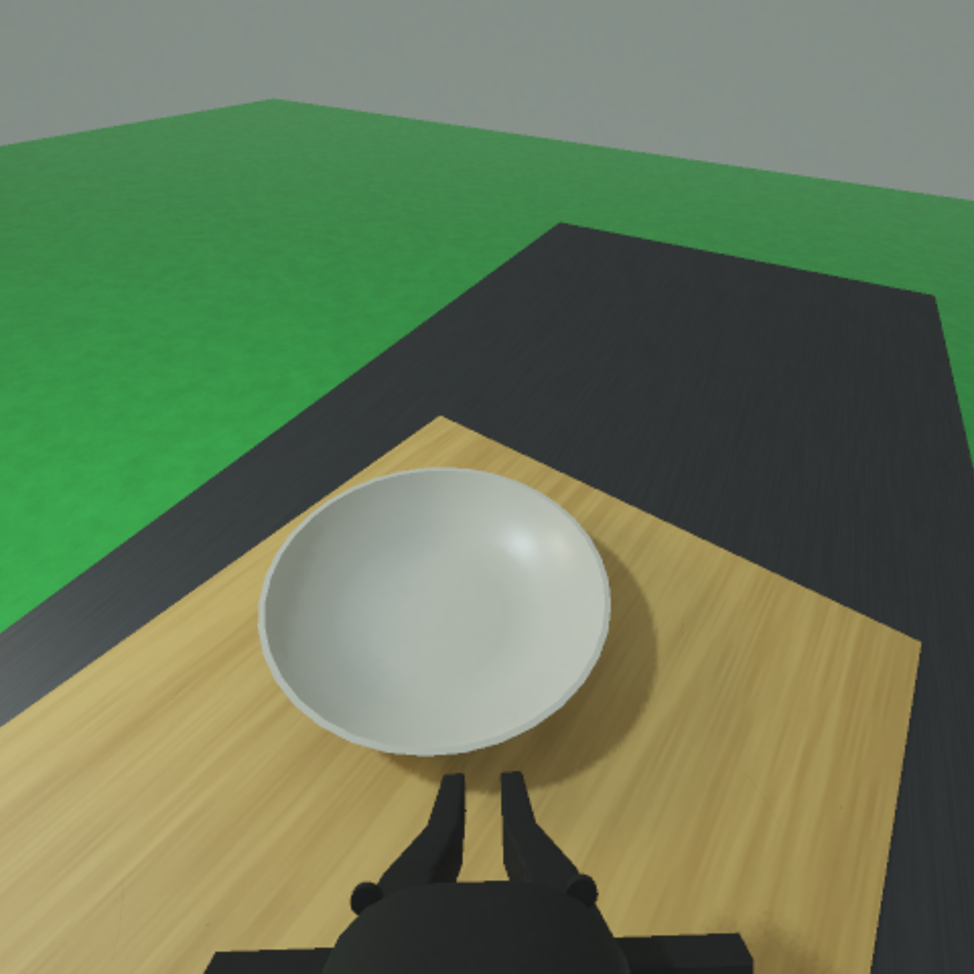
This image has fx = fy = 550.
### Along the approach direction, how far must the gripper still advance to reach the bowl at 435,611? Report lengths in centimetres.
Along the gripper's pointing direction, the bowl at 435,611 lies ahead of the fingertips by 17 centimetres.

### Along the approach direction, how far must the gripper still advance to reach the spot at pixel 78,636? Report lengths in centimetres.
Along the gripper's pointing direction, the spot at pixel 78,636 lies ahead of the fingertips by 16 centimetres.

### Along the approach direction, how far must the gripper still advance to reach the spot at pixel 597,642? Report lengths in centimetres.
Along the gripper's pointing direction, the spot at pixel 597,642 lies ahead of the fingertips by 12 centimetres.

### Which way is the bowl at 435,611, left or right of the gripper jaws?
To center on the bowl at 435,611, the arm must translate left.

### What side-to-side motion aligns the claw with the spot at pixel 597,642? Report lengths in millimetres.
The lateral offset of the spot at pixel 597,642 from the gripper fingertips is 53 millimetres to the right.

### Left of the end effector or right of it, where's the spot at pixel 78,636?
The lateral correction needed for the spot at pixel 78,636 is to the left.

